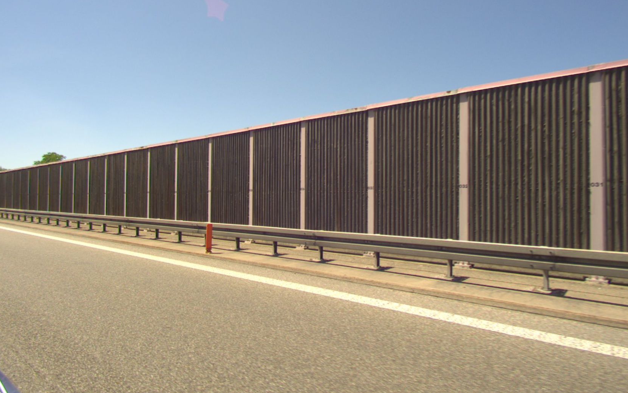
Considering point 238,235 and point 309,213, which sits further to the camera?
point 309,213

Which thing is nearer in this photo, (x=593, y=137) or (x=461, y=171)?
(x=593, y=137)

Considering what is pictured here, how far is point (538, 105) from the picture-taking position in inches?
259

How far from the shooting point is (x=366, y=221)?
8666 millimetres

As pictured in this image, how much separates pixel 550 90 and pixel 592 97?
1.91 ft

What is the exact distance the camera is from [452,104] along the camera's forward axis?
7426 millimetres

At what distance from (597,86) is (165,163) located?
1264 centimetres

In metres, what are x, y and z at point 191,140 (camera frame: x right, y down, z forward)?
(-4.23, -1.89, 12.84)

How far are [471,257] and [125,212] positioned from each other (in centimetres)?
1451

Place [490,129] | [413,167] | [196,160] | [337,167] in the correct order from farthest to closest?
1. [196,160]
2. [337,167]
3. [413,167]
4. [490,129]

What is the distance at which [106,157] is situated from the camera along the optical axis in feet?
56.1

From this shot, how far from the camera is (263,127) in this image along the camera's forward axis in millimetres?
10591

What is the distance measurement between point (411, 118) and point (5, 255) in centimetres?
1048

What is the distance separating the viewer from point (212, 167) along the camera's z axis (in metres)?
12.2

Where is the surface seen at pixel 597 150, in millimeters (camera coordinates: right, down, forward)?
(4421, -703, 6105)

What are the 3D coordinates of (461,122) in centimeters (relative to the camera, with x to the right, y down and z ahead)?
(281, -138, 735)

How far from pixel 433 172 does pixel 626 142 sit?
2.91 meters

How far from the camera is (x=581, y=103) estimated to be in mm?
6261

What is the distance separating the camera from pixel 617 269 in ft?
15.6

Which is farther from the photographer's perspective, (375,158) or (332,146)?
(332,146)

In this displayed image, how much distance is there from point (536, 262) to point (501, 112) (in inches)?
115

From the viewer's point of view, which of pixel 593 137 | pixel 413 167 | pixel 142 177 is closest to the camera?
pixel 593 137

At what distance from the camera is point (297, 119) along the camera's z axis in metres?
9.86
